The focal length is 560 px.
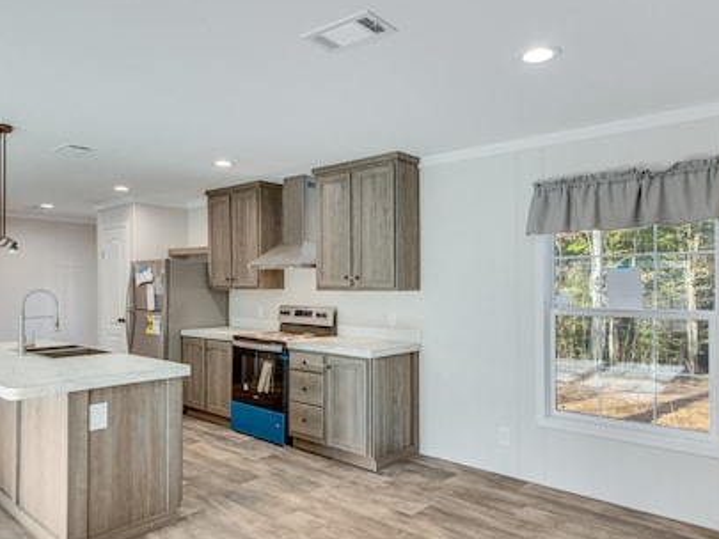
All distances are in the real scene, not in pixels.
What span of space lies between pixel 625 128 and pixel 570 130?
34 cm

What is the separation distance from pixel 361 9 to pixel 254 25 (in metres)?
0.43

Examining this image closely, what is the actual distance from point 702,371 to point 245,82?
3.02 meters

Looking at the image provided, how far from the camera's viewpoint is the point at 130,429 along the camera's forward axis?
117 inches

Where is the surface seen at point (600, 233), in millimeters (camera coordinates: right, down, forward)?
(1584, -237, 3631)

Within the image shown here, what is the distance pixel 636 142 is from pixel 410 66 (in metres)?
1.68

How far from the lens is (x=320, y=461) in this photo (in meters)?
4.29

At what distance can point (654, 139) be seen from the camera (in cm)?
334

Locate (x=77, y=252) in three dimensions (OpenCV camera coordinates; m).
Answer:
(-4.26, -0.25, 8.46)

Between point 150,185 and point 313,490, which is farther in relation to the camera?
point 150,185

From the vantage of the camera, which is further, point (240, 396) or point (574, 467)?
point (240, 396)

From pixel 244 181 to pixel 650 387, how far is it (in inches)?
155

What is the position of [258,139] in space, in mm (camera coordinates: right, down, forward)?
(-705, -907, 3911)

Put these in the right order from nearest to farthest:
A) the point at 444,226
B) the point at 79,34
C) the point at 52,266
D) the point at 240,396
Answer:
the point at 79,34 → the point at 444,226 → the point at 240,396 → the point at 52,266

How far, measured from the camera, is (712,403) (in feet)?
10.2

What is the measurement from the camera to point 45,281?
8.14 m

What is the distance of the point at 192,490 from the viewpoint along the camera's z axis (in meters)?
3.69

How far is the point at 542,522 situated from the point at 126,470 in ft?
7.72

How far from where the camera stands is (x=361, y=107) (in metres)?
3.20

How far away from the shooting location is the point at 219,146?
4.10 m

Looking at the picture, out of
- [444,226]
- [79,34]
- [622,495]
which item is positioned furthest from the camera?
[444,226]

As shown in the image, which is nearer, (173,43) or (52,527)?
(173,43)

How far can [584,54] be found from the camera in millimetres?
2461
